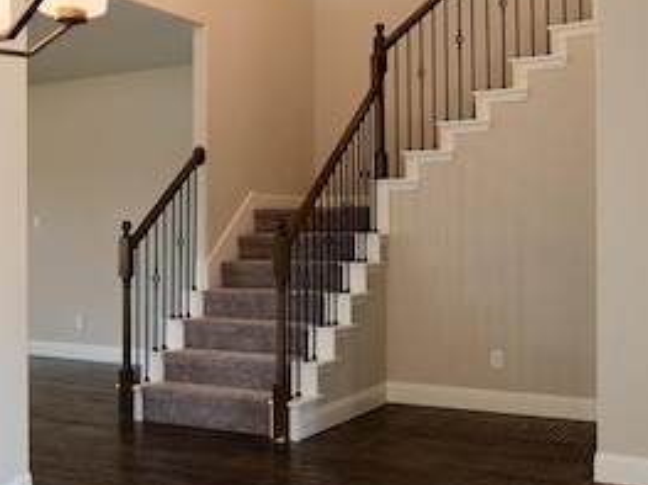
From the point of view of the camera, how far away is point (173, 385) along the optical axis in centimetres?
546

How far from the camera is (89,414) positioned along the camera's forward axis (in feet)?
18.0

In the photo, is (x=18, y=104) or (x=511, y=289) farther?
(x=511, y=289)

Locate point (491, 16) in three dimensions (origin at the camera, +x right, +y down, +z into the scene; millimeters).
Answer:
(1227, -1699, 7084)

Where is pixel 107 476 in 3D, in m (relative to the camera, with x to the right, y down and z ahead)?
(-1.00, 1.08, 4.14)

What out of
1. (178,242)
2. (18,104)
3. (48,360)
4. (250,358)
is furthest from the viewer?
(48,360)

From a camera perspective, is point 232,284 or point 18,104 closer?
point 18,104

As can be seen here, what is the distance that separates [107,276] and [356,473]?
3876 millimetres

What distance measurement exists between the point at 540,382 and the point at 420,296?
2.92 feet

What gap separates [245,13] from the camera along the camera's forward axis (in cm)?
656

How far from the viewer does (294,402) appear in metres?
5.07

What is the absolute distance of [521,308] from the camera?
5.82 metres

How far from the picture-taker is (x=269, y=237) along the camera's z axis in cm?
639

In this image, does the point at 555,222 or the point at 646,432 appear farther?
the point at 555,222

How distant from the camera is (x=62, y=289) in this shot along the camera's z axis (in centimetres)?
780

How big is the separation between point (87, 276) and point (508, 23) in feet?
12.9

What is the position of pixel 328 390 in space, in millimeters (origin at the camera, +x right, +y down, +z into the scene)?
(14, 857, 5409)

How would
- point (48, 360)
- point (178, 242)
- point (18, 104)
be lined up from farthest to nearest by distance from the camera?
point (48, 360) → point (178, 242) → point (18, 104)

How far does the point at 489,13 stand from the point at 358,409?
10.5 ft

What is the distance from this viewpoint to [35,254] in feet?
25.9

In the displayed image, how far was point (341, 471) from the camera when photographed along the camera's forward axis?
4.38m

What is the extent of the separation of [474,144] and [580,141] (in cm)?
62

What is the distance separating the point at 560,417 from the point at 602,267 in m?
1.73
